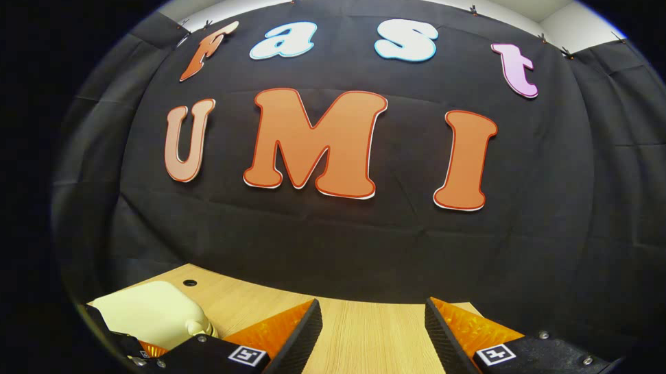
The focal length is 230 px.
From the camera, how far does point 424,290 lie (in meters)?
0.56

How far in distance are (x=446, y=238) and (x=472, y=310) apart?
1.089 feet

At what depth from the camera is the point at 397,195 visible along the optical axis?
53.4 cm

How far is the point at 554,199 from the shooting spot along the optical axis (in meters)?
0.45

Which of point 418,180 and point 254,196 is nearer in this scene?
point 418,180

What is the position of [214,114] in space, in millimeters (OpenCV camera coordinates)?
(-396, -273, 614)

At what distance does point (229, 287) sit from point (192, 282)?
0.469ft

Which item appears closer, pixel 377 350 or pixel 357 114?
pixel 377 350

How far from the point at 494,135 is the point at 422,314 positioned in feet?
2.11

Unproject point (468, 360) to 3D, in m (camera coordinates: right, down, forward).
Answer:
(0.051, 0.080, 0.049)

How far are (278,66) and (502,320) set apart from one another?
4.240 ft

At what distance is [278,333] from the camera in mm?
91

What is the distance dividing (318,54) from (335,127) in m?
0.30

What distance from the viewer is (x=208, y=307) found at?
46.9 centimetres

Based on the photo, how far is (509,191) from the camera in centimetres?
48.8

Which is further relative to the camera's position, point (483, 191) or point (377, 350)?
point (483, 191)

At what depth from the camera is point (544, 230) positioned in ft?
1.51

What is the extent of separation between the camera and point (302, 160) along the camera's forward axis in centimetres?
55.9

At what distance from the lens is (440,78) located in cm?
50.5

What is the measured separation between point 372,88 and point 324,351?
751 mm

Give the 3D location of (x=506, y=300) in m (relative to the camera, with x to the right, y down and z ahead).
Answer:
(0.598, 0.452, 0.499)
